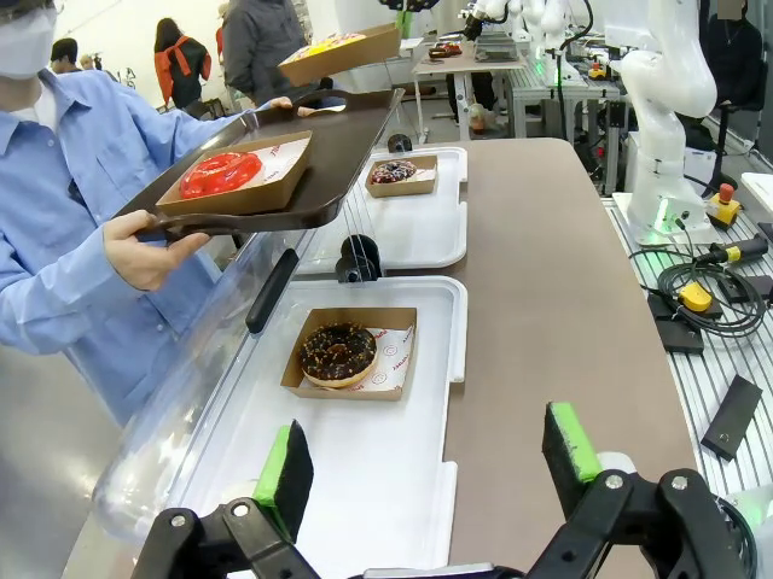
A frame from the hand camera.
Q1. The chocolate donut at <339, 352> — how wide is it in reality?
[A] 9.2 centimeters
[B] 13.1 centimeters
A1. A

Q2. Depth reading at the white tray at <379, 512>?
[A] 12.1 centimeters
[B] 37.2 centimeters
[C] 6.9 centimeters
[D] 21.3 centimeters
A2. B

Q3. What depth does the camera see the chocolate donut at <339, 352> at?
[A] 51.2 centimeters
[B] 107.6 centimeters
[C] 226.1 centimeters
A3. A

